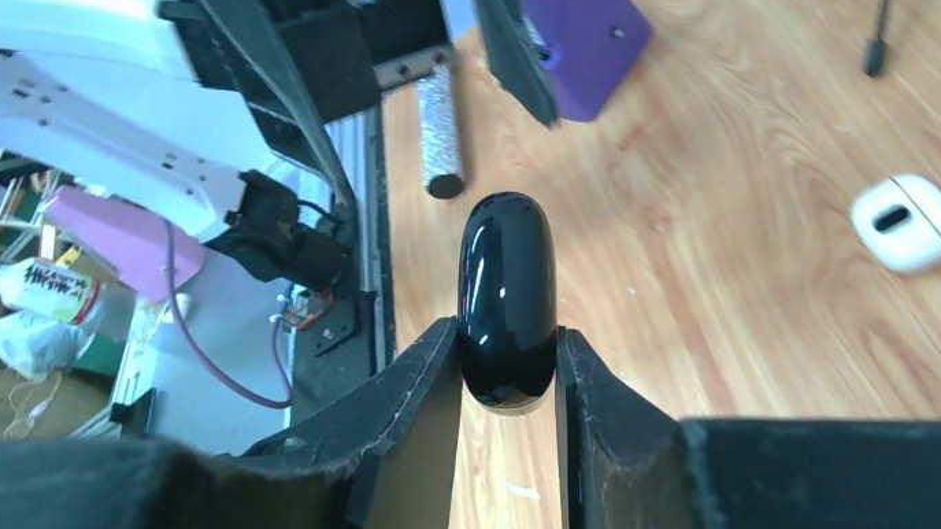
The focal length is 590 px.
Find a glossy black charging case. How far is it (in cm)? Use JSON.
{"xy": [507, 284], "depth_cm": 13.1}
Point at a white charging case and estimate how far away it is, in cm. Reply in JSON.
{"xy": [907, 222], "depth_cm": 31.2}
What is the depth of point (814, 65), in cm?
41.4
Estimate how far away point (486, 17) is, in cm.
26.9
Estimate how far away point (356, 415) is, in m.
0.087
